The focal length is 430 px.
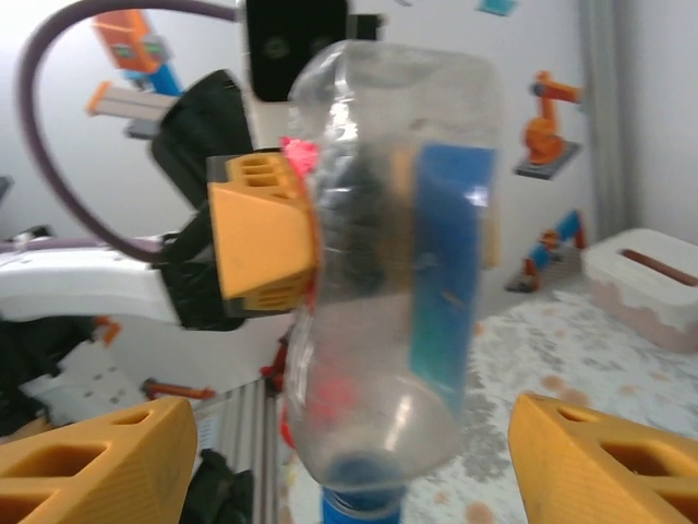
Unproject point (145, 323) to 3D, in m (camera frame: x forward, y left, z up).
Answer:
(0.764, 0.365, -0.112)

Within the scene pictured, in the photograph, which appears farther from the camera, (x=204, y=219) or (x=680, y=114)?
(x=680, y=114)

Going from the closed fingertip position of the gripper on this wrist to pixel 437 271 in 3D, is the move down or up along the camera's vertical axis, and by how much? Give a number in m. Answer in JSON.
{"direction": "up", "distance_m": 0.032}

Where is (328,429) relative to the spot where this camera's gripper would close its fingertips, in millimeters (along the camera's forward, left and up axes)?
(27, 7, -13)

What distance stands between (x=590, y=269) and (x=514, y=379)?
222 mm

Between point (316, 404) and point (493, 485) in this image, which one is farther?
point (493, 485)

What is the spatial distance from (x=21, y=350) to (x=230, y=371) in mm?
492

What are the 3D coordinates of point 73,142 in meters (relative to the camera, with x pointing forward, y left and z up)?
(0.596, 0.387, 0.166)

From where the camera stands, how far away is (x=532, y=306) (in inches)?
30.23

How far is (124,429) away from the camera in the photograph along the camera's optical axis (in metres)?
0.075

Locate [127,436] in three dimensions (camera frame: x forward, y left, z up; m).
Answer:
(0.073, 0.038, -0.030)

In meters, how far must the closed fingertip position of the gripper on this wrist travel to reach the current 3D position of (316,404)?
0.029

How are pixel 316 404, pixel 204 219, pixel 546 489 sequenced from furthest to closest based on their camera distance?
pixel 204 219
pixel 316 404
pixel 546 489

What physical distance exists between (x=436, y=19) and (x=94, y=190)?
569 millimetres

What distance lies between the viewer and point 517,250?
0.830 meters

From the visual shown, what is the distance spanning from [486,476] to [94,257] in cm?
49.7

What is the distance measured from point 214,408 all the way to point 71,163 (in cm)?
49.3

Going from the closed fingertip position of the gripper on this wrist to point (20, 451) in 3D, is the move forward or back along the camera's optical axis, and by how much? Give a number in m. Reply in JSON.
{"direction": "back", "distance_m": 0.025}

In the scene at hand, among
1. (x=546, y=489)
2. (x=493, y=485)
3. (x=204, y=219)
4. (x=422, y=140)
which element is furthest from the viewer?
(x=493, y=485)

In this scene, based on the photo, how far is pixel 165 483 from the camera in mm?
81

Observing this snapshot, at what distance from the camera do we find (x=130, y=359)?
78.6 cm

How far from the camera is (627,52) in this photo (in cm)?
69.5

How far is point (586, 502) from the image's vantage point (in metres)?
0.066

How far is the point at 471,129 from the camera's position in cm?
10.5

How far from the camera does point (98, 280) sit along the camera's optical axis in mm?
320

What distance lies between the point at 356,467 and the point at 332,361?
3.2 centimetres

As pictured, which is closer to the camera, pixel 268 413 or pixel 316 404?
pixel 316 404
